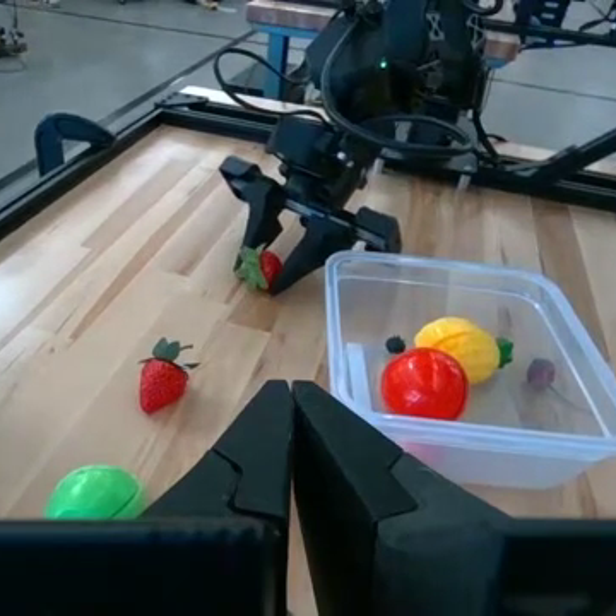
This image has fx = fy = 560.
### Counting everything to the gripper's right as seen by the camera, is the strawberry near (163, 384) one of the things counted?
no

### From the camera's spot, on which side of the red tomato near (425, 384) should I tell someone to look for the strawberry near (163, 384), left or right?
left

### If this photo were mirrored horizontally, on which side of the gripper would the red tomato near (425, 384) appear, right or left?
left

